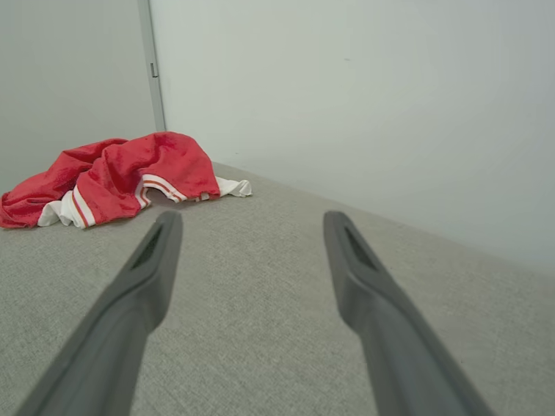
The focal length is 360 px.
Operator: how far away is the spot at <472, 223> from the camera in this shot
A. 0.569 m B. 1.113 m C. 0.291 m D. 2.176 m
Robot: A
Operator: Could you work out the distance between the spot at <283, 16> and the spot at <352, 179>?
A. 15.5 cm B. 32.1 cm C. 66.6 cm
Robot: B
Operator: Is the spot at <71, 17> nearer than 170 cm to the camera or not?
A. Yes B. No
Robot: A
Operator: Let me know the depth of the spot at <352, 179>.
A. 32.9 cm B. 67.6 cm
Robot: B
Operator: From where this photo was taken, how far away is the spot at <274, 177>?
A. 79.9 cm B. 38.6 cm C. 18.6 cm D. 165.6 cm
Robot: A
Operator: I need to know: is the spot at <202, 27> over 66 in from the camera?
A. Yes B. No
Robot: B
